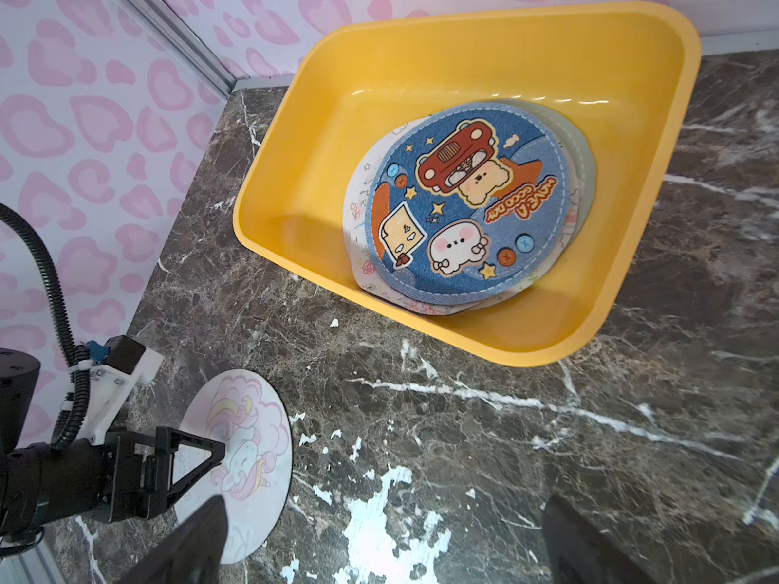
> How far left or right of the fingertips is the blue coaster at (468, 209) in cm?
Right: 6.9 cm
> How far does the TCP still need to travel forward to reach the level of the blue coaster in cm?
22.2 cm
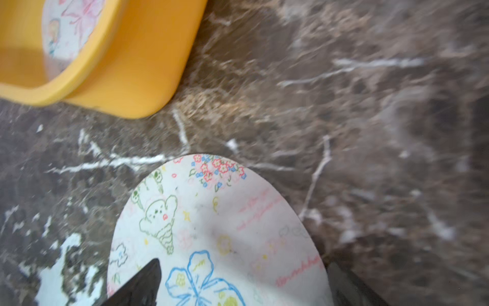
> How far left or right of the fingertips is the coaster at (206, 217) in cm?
Left: 3.2 cm
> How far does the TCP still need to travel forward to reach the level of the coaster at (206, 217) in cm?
3.2 cm
